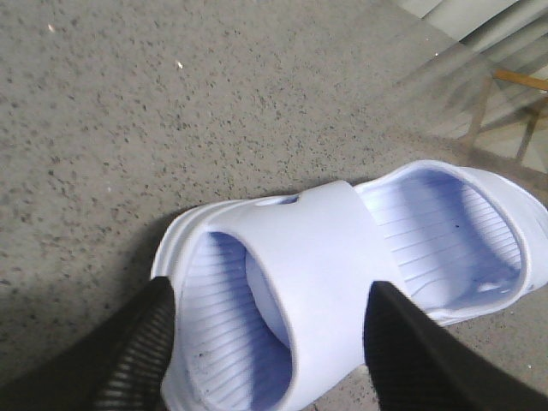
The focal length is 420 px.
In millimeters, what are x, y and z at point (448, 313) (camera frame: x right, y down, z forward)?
(94, 67, 229)

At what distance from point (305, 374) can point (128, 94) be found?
0.158m

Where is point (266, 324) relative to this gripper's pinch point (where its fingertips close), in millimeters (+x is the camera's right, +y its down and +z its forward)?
(-3, 25, 63)

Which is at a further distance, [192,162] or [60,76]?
[192,162]

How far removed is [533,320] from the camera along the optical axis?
47.7cm

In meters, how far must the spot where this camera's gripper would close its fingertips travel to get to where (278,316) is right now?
0.062

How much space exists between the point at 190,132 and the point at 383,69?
0.317 meters

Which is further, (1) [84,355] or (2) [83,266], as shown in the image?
(2) [83,266]

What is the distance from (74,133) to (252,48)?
6.52 inches

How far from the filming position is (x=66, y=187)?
0.177m

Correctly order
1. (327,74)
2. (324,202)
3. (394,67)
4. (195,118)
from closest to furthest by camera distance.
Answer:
(324,202)
(195,118)
(327,74)
(394,67)

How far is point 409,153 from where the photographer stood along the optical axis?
0.435 meters

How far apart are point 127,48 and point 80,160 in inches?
3.07

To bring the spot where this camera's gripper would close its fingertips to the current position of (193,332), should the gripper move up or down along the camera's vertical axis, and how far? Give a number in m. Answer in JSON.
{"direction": "down", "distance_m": 0.020}

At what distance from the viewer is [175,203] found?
211mm

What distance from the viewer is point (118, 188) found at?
192mm

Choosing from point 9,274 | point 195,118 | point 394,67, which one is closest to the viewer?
point 9,274

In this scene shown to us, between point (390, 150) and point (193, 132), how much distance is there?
23.1 cm

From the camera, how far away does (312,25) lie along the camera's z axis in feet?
1.322

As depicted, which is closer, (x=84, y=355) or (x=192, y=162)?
(x=84, y=355)

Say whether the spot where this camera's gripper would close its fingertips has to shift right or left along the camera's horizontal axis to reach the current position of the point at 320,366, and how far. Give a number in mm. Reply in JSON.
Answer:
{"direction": "right", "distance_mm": 18}

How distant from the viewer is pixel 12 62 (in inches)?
7.19

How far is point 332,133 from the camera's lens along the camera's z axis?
13.59 inches

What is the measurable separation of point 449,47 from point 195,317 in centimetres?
73.0

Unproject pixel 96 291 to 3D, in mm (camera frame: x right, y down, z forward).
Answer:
(-70, 41, 168)

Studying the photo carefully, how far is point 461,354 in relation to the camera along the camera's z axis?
80 millimetres

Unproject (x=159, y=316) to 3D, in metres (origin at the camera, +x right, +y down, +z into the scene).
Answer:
(-0.026, 0.029, 0.097)
